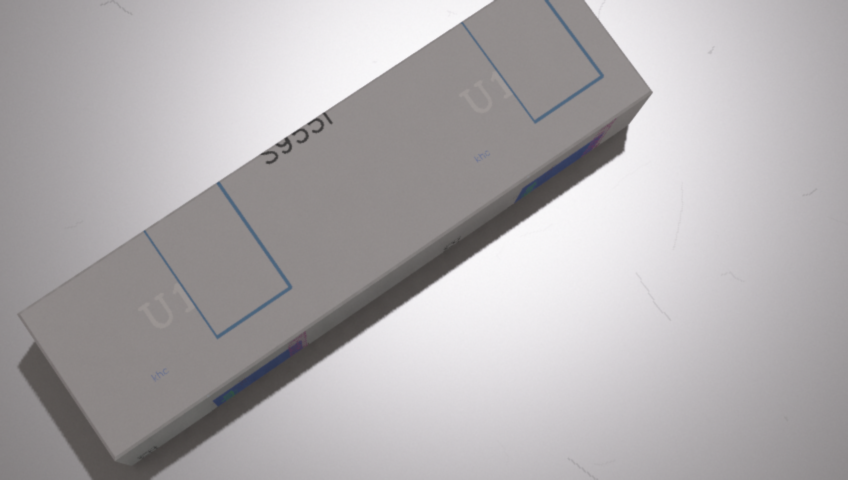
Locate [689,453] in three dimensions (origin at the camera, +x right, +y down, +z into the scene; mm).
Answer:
(81, 65, 447)

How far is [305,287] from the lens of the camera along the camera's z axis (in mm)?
412

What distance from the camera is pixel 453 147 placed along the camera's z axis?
1.387 ft

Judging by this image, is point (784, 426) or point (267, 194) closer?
point (267, 194)

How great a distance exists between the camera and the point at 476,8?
0.470m

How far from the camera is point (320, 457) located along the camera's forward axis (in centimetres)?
44.0

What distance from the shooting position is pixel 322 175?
1.374ft

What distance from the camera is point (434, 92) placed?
425 mm

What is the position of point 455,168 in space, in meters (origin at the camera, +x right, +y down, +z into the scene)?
(0.009, -0.021, 0.422)

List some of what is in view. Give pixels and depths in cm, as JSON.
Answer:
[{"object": "box", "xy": [331, 218], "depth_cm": 41.6}]

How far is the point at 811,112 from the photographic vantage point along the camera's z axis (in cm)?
47.0

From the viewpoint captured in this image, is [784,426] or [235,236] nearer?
[235,236]

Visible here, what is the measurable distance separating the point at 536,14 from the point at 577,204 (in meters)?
0.063

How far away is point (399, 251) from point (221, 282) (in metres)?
0.051

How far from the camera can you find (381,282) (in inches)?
16.65

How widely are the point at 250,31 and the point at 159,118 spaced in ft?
0.131

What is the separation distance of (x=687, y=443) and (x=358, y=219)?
12.4cm
